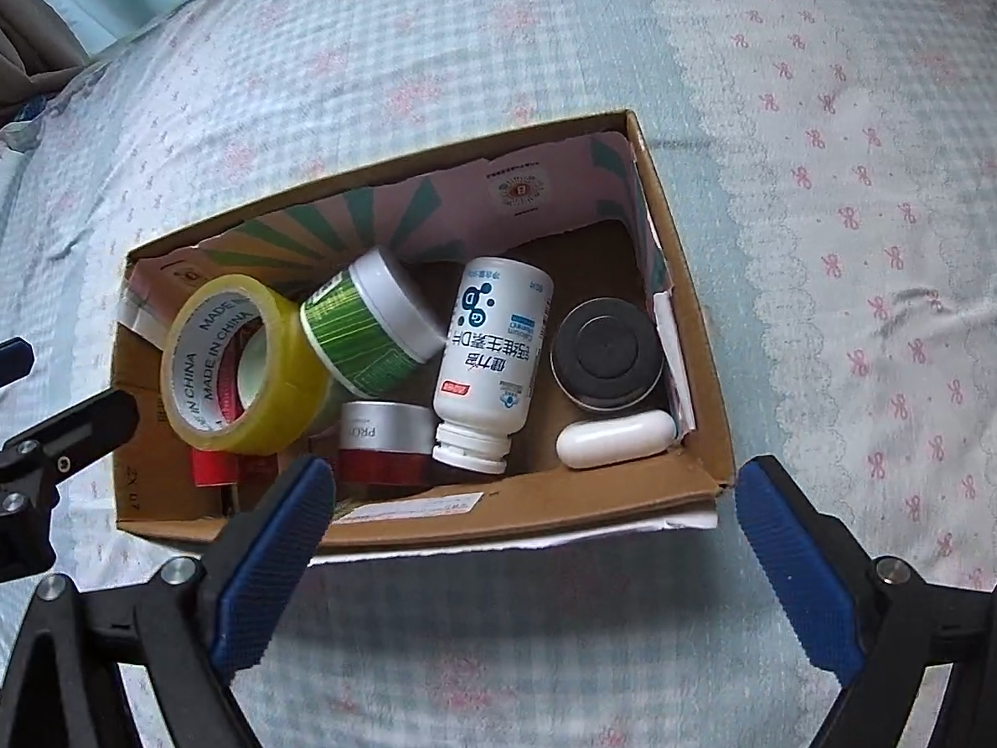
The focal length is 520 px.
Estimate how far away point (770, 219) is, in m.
0.286
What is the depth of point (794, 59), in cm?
30.9
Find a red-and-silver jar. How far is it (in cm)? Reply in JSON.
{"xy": [384, 441], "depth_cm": 24.5}
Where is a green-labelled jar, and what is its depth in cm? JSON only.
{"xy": [361, 330], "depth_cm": 24.6}
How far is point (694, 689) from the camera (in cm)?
21.5
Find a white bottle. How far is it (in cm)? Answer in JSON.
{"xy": [492, 361], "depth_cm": 24.5}
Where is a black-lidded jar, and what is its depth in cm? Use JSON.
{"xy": [606, 356], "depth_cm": 23.6}
